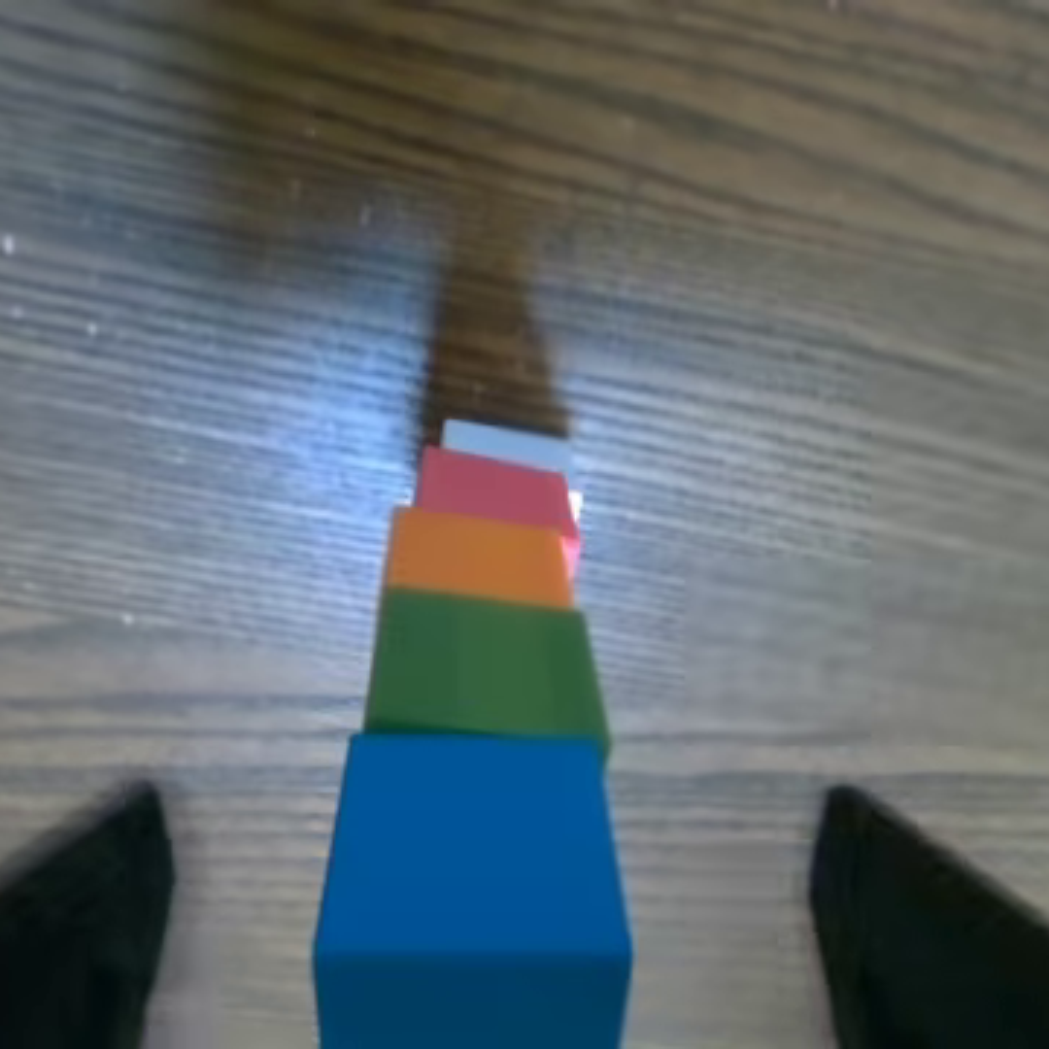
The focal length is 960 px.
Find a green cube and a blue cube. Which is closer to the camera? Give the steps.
Green cube: pixel (482, 671), depth: about 12.2 cm
Blue cube: pixel (476, 945), depth: about 9.2 cm
Depths: 9.2 < 12.2
Answer: blue cube
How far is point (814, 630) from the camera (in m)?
0.219
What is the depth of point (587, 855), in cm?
10.1
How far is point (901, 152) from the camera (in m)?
0.172
